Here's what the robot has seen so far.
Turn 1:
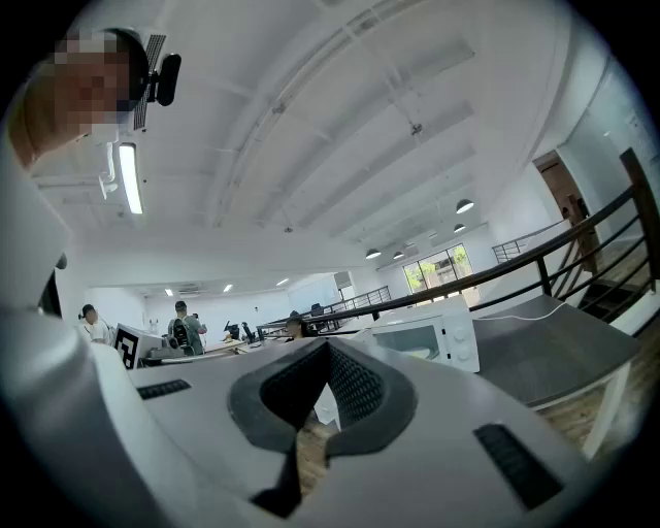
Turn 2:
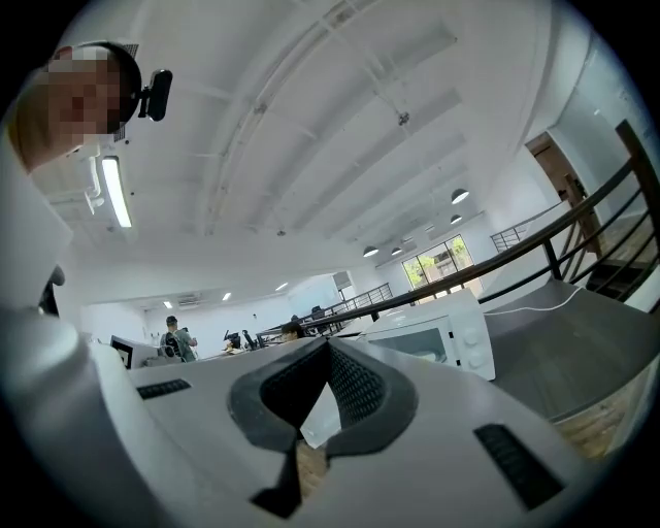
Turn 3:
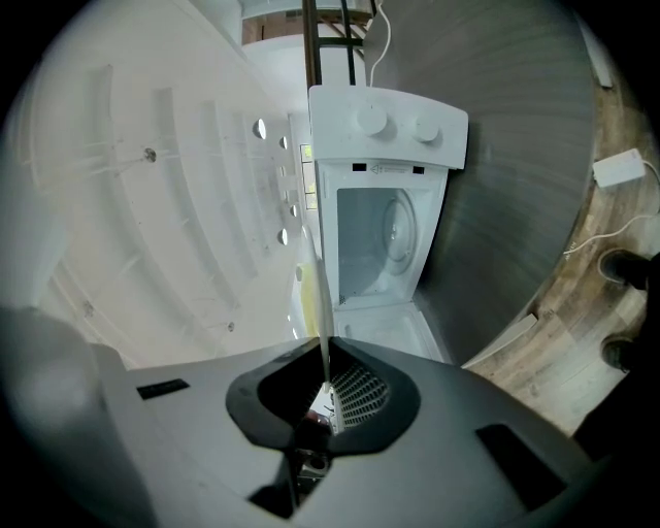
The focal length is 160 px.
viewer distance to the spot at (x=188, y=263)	2.63m
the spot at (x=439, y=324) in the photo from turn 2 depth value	0.42m
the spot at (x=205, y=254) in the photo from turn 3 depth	3.19m
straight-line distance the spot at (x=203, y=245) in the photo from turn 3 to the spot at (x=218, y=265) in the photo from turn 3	0.68m
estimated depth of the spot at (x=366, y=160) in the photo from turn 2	3.28m
